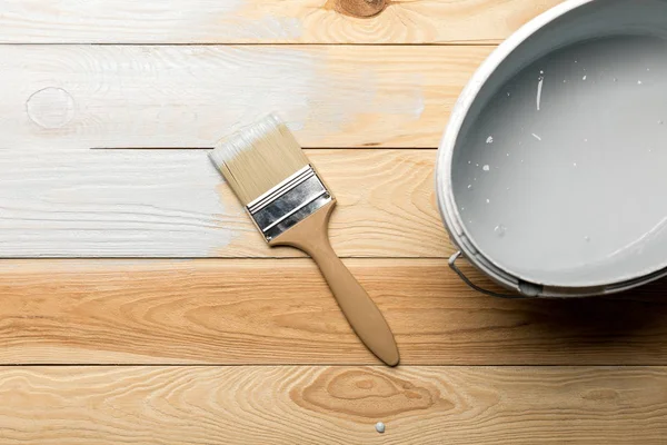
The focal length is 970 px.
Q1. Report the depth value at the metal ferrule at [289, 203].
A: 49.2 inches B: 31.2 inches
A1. B: 31.2 inches

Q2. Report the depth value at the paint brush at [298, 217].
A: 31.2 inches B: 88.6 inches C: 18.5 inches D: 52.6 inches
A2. A: 31.2 inches

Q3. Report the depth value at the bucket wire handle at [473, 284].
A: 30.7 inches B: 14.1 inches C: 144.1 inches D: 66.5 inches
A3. A: 30.7 inches

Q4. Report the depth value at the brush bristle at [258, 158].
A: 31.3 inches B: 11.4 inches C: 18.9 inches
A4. A: 31.3 inches

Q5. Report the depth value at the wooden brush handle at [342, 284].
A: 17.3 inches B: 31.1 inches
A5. B: 31.1 inches

